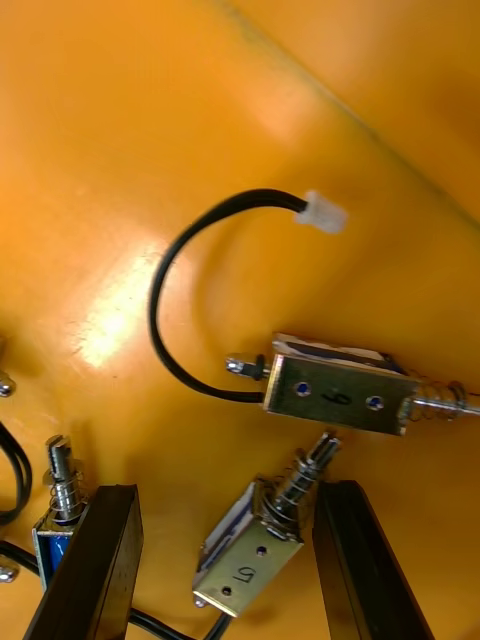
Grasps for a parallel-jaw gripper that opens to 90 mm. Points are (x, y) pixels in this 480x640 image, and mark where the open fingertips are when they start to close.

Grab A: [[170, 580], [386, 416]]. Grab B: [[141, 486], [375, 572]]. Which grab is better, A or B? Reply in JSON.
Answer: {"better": "B", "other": "blocked"}

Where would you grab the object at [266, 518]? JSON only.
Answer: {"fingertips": [[218, 462], [332, 554]]}

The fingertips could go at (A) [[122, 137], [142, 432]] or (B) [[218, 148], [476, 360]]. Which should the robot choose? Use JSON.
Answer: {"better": "B", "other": "slips"}

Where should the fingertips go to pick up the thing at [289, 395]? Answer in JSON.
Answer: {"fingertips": [[264, 433], [302, 150]]}

